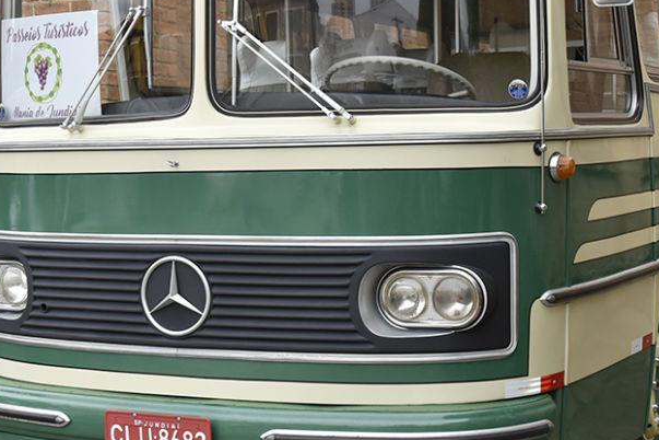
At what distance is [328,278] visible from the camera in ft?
14.8

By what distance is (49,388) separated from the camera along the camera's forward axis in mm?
4988

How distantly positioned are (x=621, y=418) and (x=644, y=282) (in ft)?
2.02

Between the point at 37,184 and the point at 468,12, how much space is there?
1721 millimetres

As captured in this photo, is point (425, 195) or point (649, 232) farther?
point (649, 232)

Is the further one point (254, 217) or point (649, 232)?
point (649, 232)

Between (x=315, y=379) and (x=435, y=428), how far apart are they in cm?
43

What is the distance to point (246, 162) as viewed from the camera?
4654 mm

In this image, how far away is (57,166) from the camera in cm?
503

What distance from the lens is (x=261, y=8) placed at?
4707mm

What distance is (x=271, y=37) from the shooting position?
4.71 m

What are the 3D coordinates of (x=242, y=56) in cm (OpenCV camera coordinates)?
(-30, -57, 473)

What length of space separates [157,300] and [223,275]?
0.27m

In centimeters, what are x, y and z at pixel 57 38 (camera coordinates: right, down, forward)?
(-103, -68, 516)

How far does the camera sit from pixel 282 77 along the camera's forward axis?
4.68 meters

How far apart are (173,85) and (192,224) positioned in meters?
0.52

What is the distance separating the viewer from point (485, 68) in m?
4.62

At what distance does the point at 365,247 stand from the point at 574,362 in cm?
93

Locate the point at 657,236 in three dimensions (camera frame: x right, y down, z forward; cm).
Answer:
(141, 7, 591)

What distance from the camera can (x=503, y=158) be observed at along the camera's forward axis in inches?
177
